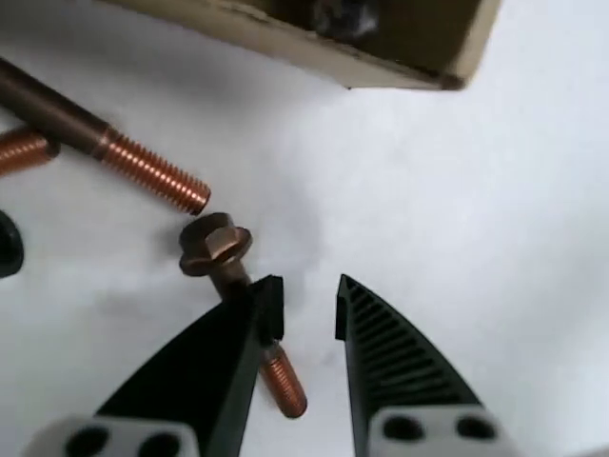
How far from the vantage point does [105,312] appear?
141 millimetres

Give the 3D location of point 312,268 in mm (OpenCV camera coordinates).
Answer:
(3, 14, 151)

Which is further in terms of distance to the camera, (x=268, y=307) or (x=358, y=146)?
(x=358, y=146)

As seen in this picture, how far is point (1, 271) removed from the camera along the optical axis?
0.116 m

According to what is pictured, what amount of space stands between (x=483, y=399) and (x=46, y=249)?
0.572 ft

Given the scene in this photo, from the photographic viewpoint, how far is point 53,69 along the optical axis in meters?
0.122

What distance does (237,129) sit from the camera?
0.444ft

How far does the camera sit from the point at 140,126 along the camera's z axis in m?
0.130

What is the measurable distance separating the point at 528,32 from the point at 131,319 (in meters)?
0.164

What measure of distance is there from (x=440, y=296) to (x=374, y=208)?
0.045 m

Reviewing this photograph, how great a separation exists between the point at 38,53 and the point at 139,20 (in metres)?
0.029

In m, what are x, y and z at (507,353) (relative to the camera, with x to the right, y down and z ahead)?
(0.083, 0.051, 0.177)

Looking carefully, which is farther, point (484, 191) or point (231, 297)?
point (484, 191)

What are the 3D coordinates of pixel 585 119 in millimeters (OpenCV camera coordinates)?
(102, -39, 157)

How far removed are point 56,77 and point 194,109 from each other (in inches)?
1.52

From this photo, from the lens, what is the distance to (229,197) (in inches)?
5.50

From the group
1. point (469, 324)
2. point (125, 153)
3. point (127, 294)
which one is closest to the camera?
point (125, 153)

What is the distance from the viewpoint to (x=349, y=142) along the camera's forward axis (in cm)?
14.3

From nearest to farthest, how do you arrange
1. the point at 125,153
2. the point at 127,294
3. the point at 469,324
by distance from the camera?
the point at 125,153 < the point at 127,294 < the point at 469,324

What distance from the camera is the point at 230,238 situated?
0.128 meters

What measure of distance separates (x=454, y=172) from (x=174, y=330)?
112mm

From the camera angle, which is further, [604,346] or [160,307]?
[604,346]

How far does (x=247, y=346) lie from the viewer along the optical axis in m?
0.105
